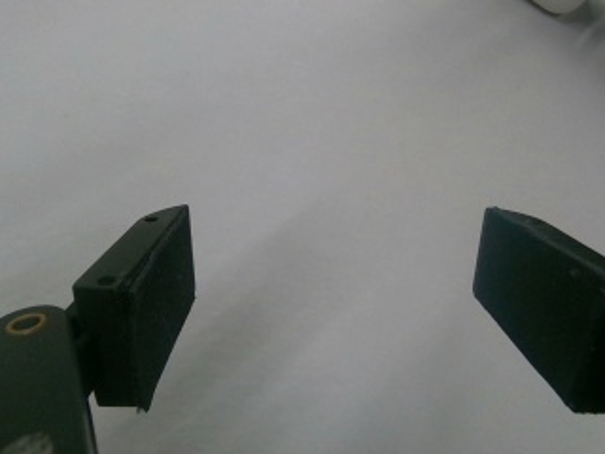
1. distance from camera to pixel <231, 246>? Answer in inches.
6.3 in
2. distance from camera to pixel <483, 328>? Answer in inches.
6.8 in
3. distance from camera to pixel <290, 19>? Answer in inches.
9.4 in
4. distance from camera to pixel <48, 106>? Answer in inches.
6.7 in
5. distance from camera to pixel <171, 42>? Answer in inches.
8.1 in
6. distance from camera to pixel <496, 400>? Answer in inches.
6.3 in
